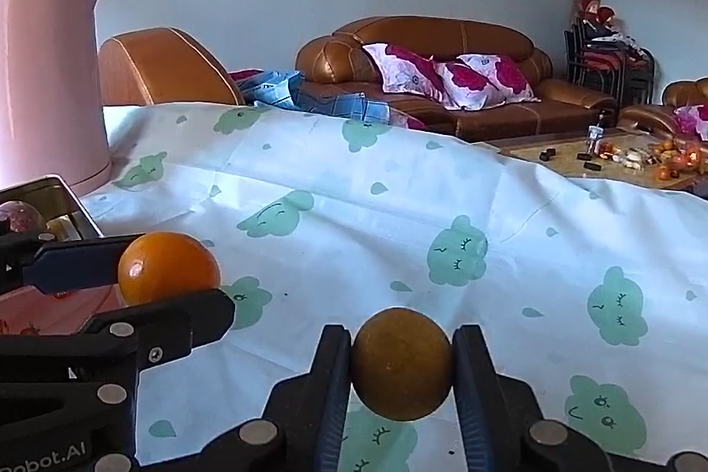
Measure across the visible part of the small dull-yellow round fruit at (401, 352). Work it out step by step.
Actual size ≈ 2.8 cm
Edge pixels: (401, 307), (401, 421)
Apparent size = 421 − 307 = 114 px
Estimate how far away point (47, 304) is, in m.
0.210
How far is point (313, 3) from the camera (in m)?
2.659
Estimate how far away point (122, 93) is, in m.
1.325
